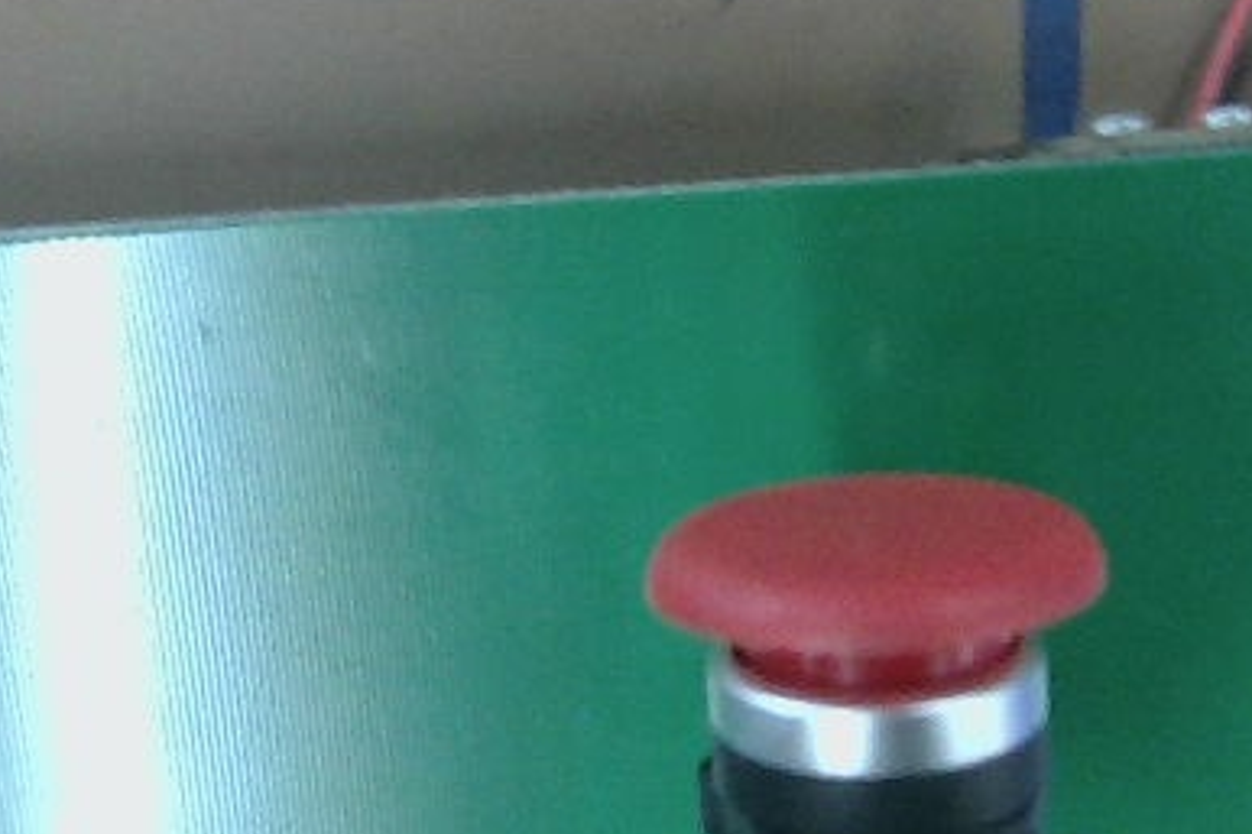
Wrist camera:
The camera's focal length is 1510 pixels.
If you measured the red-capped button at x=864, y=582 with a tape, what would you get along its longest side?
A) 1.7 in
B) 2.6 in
A
